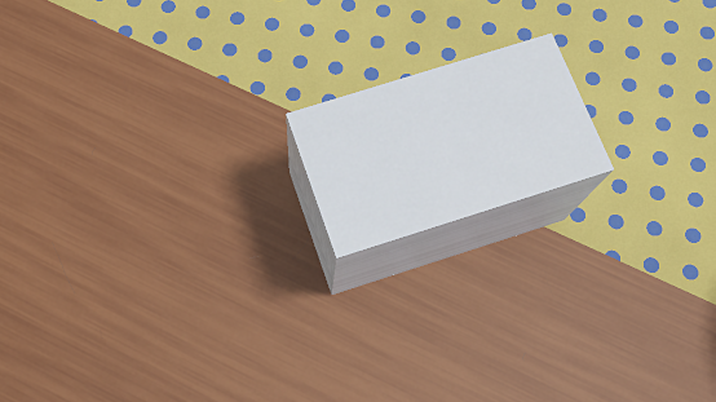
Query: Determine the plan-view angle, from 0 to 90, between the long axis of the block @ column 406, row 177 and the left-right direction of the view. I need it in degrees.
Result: 19
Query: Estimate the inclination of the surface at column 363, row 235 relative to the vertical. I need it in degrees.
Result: 90
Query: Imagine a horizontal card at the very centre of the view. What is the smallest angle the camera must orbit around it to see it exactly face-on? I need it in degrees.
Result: 19
